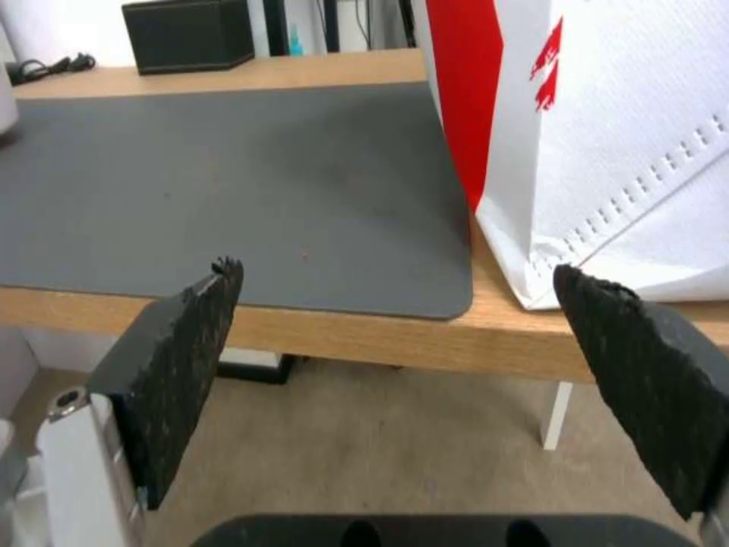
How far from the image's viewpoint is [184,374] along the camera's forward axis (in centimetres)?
9.2

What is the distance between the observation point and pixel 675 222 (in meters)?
0.168

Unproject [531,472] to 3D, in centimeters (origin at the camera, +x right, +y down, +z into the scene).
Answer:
(45.7, 40.8, 100.2)

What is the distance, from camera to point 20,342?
1336 mm

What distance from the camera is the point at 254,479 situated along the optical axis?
105.7 centimetres

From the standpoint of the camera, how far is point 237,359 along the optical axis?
1262 mm

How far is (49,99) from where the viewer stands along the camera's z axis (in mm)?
636

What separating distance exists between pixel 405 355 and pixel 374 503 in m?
0.867

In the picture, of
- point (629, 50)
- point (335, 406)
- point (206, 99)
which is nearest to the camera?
point (629, 50)

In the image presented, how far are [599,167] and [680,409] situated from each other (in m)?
0.113

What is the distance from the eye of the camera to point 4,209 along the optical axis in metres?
0.337

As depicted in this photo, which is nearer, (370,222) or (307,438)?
(370,222)

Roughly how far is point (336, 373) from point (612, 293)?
120.6 cm

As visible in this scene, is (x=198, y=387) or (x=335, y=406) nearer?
(x=198, y=387)

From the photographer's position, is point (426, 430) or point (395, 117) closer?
point (395, 117)

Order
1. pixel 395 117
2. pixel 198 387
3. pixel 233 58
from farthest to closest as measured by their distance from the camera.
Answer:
1. pixel 233 58
2. pixel 395 117
3. pixel 198 387

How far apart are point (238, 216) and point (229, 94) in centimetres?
34.4

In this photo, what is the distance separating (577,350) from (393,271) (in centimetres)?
10.9

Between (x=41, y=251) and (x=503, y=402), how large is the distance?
3.775 feet

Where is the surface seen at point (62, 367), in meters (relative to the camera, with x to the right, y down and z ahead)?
(-1.169, 0.270, 1.402)

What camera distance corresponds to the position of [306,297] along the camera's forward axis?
0.225 m

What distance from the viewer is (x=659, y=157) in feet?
0.525

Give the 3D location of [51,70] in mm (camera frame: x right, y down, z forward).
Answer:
(-704, -342, 813)
